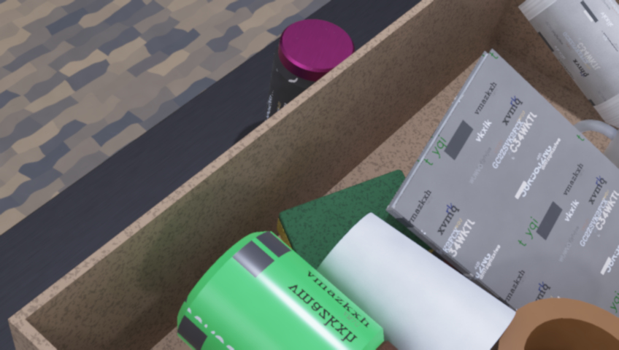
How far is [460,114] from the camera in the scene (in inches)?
23.85

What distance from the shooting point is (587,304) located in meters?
0.573

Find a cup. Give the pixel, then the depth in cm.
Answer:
(412,292), 53.6 cm

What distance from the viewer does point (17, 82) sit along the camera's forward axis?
1.706 meters

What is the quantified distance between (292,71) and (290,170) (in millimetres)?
91

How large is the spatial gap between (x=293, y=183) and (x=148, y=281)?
15.7 centimetres

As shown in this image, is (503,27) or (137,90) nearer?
(503,27)

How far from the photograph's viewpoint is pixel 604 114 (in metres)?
0.731

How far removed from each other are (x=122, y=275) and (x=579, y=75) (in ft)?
1.355

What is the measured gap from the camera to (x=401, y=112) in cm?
80.4

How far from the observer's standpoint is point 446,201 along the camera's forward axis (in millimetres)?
597

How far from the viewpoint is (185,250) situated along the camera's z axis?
594 millimetres

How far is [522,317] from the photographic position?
0.556m

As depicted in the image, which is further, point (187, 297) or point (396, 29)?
point (396, 29)

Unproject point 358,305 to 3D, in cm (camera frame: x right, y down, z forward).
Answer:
(3.0, 8.2, 54.7)

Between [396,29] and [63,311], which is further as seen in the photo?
[396,29]

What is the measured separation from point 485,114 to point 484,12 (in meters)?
0.240

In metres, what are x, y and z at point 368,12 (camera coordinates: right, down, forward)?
(0.064, -0.174, 0.933)
